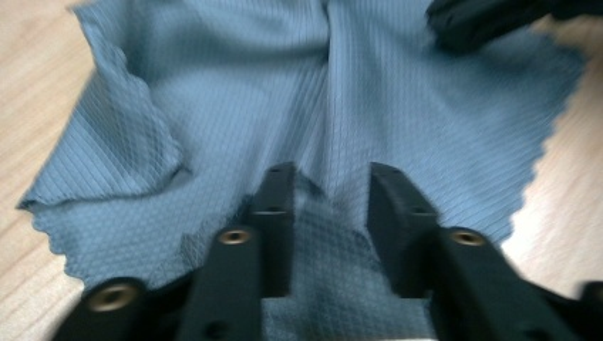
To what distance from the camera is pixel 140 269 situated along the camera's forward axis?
9.7cm

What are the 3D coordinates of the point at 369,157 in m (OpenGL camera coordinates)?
(0.025, 0.005, -0.115)

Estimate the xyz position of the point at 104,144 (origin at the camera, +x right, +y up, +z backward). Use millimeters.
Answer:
(-71, 10, -110)

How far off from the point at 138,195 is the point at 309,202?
63 millimetres

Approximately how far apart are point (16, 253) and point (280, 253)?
4.57 inches

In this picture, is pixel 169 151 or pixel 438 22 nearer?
pixel 169 151

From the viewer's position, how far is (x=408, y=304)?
9.1 centimetres

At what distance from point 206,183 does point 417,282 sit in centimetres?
8.6

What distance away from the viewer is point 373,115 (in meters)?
0.129

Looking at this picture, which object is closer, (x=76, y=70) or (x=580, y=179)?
(x=580, y=179)

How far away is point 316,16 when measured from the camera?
0.154m

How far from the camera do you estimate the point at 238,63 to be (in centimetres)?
15.0

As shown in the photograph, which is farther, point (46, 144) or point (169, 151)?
point (46, 144)

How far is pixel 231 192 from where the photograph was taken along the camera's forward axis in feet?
0.385

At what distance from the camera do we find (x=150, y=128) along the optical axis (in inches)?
4.12

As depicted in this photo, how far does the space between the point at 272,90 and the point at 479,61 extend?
0.103 metres

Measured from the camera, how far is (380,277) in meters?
0.094

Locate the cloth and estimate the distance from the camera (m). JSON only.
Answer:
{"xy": [285, 91], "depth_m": 0.146}
